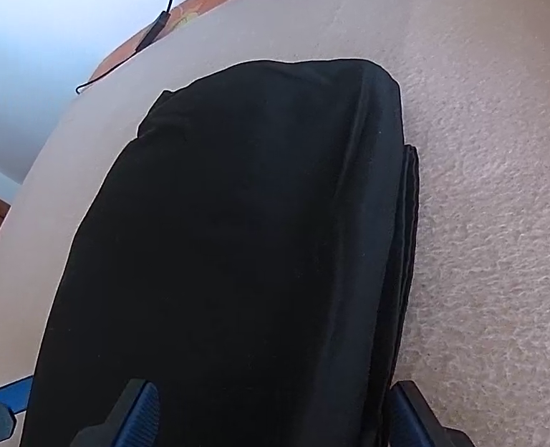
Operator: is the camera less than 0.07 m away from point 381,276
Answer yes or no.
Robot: no
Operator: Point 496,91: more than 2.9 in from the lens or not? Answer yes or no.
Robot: yes
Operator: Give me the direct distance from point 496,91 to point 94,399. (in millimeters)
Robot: 199 mm
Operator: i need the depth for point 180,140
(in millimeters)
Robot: 189 mm
